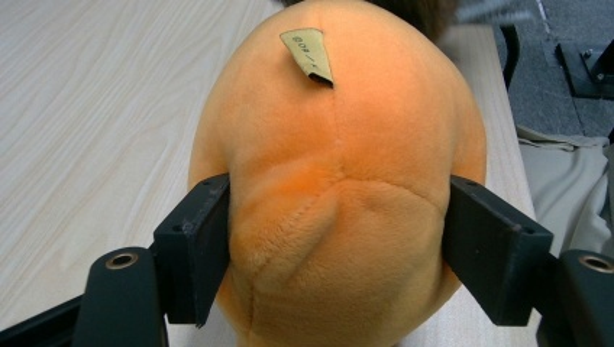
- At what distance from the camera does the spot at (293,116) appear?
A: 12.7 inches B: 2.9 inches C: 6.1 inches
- B
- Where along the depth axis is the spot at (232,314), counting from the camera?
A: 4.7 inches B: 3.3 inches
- B
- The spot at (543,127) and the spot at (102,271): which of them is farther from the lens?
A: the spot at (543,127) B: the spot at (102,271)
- A
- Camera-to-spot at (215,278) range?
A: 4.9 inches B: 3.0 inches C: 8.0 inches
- B
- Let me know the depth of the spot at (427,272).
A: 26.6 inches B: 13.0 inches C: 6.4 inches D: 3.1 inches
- D
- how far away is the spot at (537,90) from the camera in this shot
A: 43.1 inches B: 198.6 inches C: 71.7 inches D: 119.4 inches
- A
